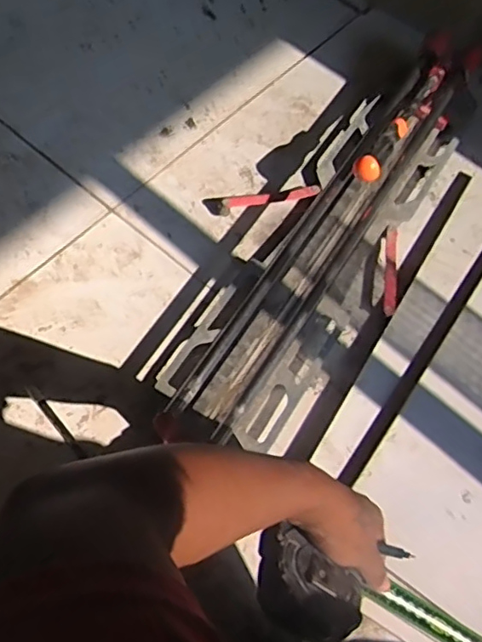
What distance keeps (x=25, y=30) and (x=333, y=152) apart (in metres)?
0.560

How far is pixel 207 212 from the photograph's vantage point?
828 mm

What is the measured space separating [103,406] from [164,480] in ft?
1.296

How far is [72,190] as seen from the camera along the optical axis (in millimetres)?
828

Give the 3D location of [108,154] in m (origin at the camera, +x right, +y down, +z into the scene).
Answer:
(-0.198, -0.249, 0.868)

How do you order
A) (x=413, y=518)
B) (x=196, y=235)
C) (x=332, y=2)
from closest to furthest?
(x=413, y=518), (x=196, y=235), (x=332, y=2)

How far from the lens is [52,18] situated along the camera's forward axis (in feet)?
3.305

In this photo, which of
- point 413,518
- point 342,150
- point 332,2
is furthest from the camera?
point 332,2

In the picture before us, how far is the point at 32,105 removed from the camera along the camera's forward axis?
2.964ft

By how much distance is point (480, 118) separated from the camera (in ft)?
3.251

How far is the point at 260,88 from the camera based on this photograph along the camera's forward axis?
973 mm

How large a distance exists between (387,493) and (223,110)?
0.640 m

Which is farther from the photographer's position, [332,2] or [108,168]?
[332,2]

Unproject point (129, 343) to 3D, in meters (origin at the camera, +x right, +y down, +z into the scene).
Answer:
(-0.139, 0.029, 0.715)

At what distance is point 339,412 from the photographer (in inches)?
26.81

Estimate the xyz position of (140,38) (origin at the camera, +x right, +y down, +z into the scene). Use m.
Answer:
(-0.172, -0.480, 0.992)

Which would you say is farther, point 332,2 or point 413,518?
point 332,2

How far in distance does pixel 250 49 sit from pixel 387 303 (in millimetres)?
548

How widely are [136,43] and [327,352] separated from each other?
0.638 m

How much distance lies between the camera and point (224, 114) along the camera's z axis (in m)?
0.939

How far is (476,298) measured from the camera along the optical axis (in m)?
0.770

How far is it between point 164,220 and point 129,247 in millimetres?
67
